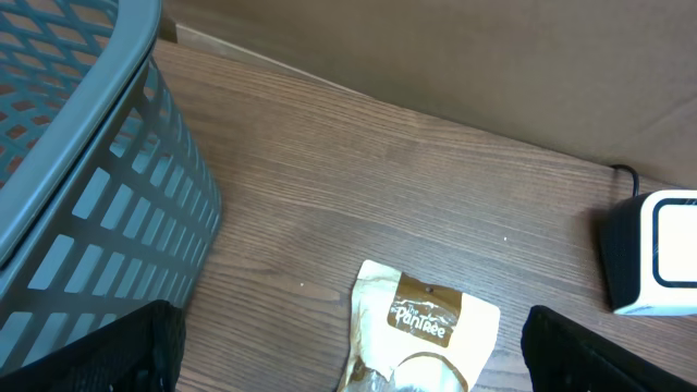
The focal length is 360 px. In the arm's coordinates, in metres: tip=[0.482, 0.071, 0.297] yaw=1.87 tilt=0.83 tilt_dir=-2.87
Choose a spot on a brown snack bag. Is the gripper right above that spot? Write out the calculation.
Brown snack bag: pixel (425, 327)
Going straight down, the gripper lands at: (338, 333)
Error right in the image ≈ 0.088 m
Error up in the image ≈ 0.006 m
Image right, in the arm's axes = (cos(yaw), sin(yaw)) = (cos(1.87), sin(1.87)) = (-0.295, 0.956)
Image up, in the arm's axes = (-sin(yaw), cos(yaw)) = (-0.956, -0.295)
Move = error right × image right + error up × image up = 0.088 × (-0.295, 0.956) + 0.006 × (-0.956, -0.295) = (-0.032, 0.082) m
New position = tip + move = (0.482, 0.071) + (-0.032, 0.082) = (0.450, 0.153) m
Distance to move = √((-0.032)² + 0.082²) = 0.088 m
Lined up (within 0.02 m)? 0.088 ≥ 0.02, so no
